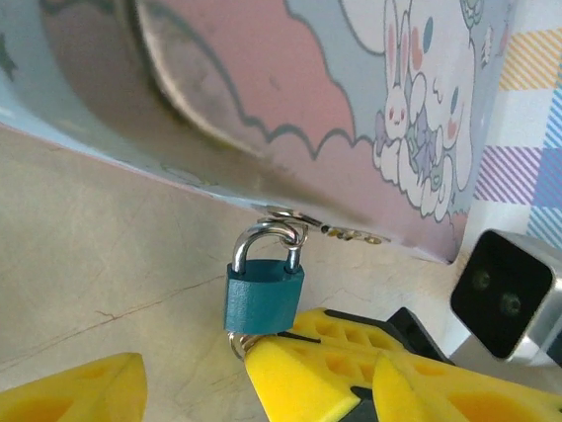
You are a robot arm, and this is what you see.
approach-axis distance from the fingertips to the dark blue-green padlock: 3.2cm
